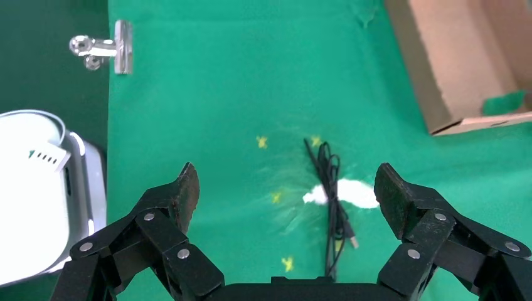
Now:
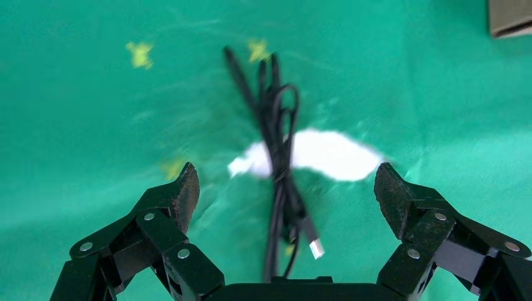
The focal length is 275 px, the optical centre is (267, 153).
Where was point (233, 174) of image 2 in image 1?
[305, 201]
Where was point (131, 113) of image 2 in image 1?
[256, 168]
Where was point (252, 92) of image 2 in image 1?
[315, 159]
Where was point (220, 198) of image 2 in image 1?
[299, 214]
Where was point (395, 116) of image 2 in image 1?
hidden
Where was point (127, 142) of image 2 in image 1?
[254, 182]
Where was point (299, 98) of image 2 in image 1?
[339, 162]
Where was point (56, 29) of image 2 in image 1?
[226, 130]
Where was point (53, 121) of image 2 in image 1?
[219, 171]
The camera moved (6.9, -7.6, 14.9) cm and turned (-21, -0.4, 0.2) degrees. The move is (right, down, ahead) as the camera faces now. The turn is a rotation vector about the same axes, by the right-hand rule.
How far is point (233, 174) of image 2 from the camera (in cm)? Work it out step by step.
In image 1: (305, 201)
Lens distortion: small
Without the rotation = (305, 201) rotated by (21, 0.4, -0.2) degrees = (307, 99)
Parallax in y = 99 - 174 = -75 px
Pixels from centre = 99 - 153 = -54 px
Depth = (focal length × move down - pixels from centre × move ahead) / parallax = (275 × (-7.6) - (-54) × 14.9) / (-75) = (-2090 - (-804.6)) / (-75) = -1285.4 / (-75) = 17.1 cm
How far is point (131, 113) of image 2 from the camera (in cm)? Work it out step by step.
In image 1: (256, 168)
Lens distortion: small
Without the rotation = (256, 168) rotated by (21, 0.4, -0.2) degrees = (257, 64)
Parallax in x = 257 - 131 = 126 px
Pixels from centre = 257 - 267 = -10 px
Depth = (focal length × move right - pixels from centre × move ahead) / parallax = (275 × 6.9 - (-10) × 14.9) / 126 = (1897.5 - (-149)) / 126 = 2046.5 / 126 = 16.2 cm
